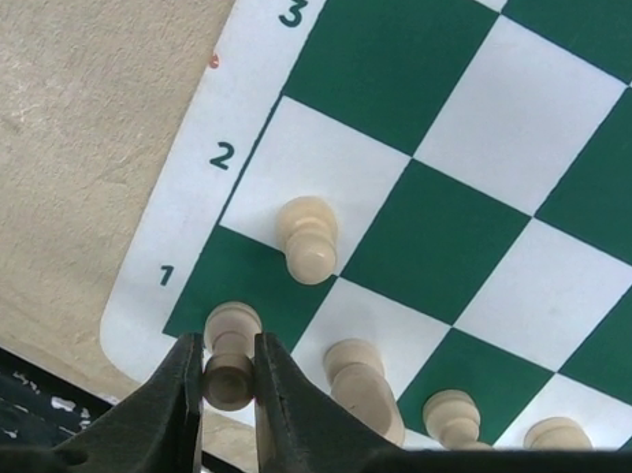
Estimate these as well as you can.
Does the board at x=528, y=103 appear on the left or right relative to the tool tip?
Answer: Right
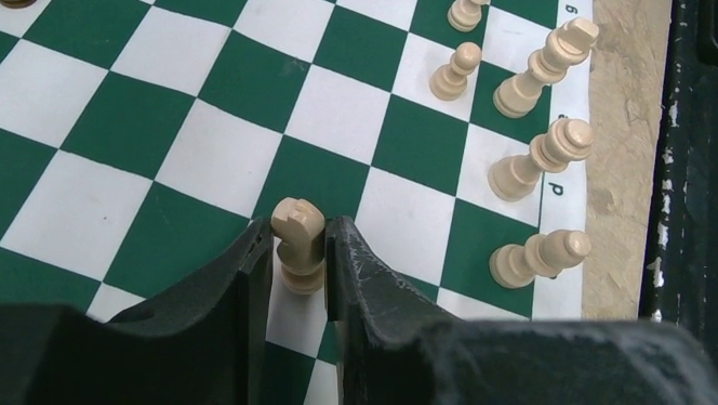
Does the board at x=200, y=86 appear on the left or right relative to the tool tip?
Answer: Left
